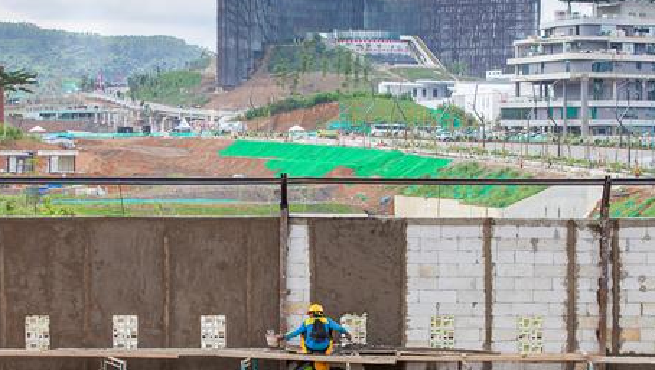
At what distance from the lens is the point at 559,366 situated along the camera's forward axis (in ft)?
75.1

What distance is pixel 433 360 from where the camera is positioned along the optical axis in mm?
22623

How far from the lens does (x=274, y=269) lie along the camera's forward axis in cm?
2324

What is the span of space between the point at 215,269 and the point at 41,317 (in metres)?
2.47

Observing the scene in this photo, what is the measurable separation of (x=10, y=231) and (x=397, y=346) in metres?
5.50

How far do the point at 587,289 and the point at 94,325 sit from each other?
6677 mm

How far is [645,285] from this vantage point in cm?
2309

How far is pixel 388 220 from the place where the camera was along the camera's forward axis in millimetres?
23088

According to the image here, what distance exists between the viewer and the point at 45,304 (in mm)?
23264

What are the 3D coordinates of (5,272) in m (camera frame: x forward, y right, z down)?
(23.31, -4.41, 1.19)

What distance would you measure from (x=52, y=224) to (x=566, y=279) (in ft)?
23.0

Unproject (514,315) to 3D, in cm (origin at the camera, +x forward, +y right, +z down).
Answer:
(2298, 250, 175)

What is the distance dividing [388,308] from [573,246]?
8.58 feet

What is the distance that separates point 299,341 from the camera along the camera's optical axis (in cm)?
2286

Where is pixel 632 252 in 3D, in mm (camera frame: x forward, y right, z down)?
(23084, 4104, 902)

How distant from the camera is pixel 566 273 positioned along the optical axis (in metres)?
23.0

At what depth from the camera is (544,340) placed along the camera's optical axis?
23.0 m

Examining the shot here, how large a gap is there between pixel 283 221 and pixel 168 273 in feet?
5.73
